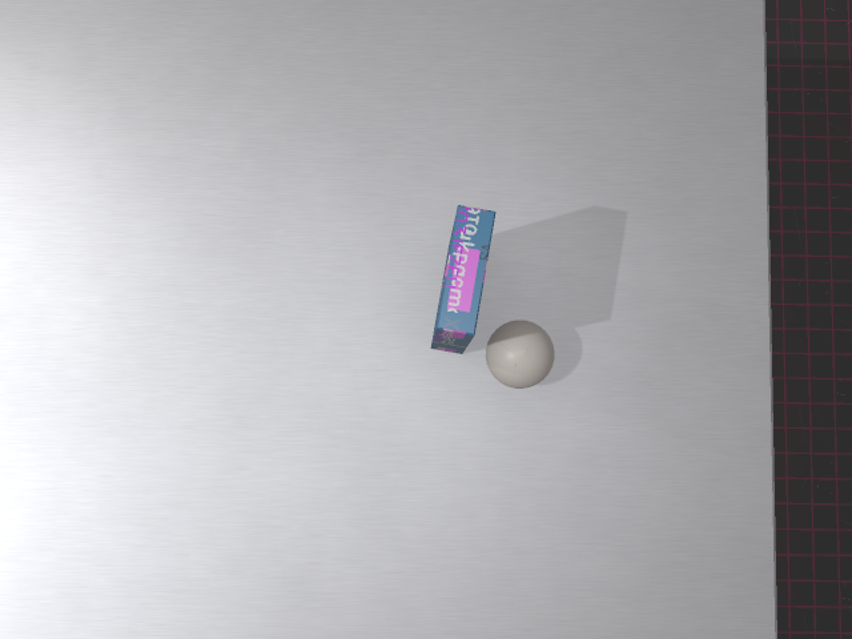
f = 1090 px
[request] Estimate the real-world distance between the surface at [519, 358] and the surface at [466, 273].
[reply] 3.7 inches
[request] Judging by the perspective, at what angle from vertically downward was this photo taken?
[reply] 6°
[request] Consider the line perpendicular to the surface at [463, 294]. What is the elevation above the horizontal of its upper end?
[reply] 90°
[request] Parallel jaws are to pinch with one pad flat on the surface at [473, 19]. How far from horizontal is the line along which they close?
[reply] 90°
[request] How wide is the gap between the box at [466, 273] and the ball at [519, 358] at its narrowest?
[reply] 0.5 inches
